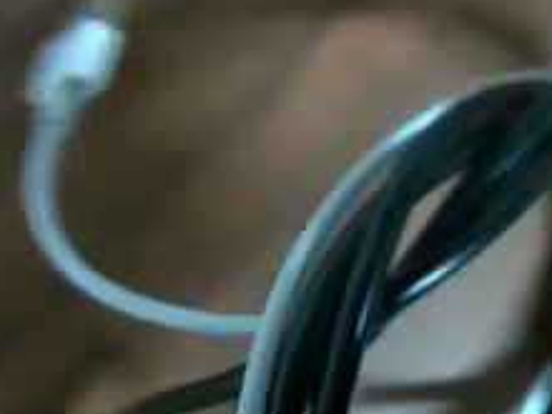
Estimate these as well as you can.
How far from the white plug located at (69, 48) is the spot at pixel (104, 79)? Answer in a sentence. The spot at pixel (104, 79) and the white plug located at (69, 48) are 0.01 meters apart.
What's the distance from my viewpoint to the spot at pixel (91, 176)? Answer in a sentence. The distance from the camera to the spot at pixel (91, 176) is 0.17 meters.
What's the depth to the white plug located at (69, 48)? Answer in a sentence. Measured from the camera, the white plug located at (69, 48) is 0.18 meters away.
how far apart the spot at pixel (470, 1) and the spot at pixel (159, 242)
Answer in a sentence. The spot at pixel (470, 1) and the spot at pixel (159, 242) sit about 0.08 meters from each other.
